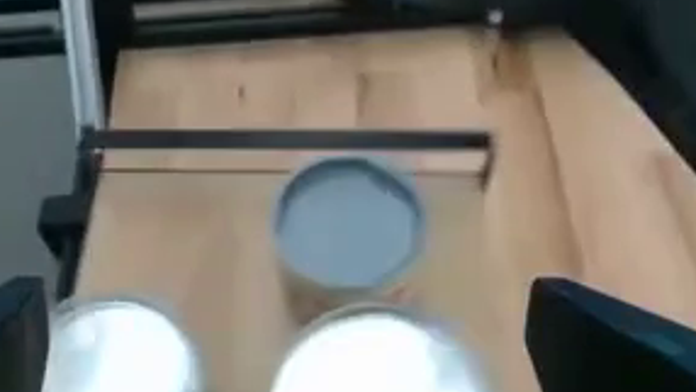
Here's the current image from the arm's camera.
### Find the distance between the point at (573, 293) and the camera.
roughly 10.5 cm

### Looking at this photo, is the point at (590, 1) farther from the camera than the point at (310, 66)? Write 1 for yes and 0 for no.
0

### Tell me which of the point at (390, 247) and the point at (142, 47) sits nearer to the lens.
the point at (390, 247)

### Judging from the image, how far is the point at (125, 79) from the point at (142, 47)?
roughly 3.5 cm

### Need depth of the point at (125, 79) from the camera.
roughly 63.8 cm

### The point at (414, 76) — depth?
roughly 64.0 cm

